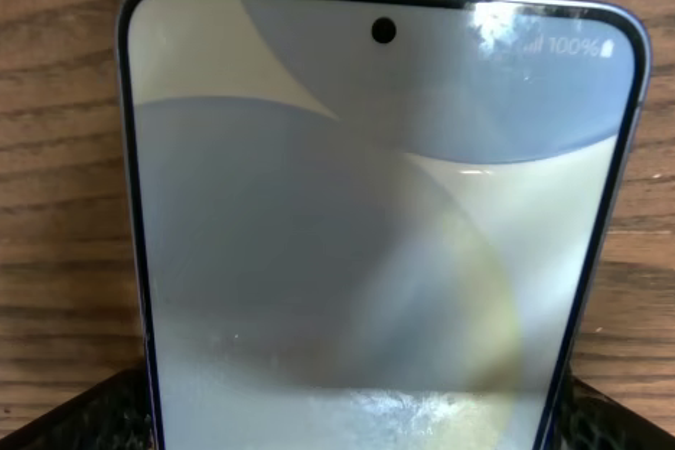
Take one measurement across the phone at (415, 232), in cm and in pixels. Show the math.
Physical size ≈ 7.9 cm
Opposite edges: (134, 232), (605, 232)
Size in the image = 605 - 134 = 471 px
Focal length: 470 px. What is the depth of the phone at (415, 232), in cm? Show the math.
Distance = focal length · physical size / size in the image = 470 · 7.9 / 471 = 7.9 cm
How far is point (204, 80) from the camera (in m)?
0.069
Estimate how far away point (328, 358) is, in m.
0.086
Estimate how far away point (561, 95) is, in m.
0.071
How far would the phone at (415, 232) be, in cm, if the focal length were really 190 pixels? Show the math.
Distance = focal length · physical size / size in the image = 190 · 7.9 / 471 = 3.2 cm
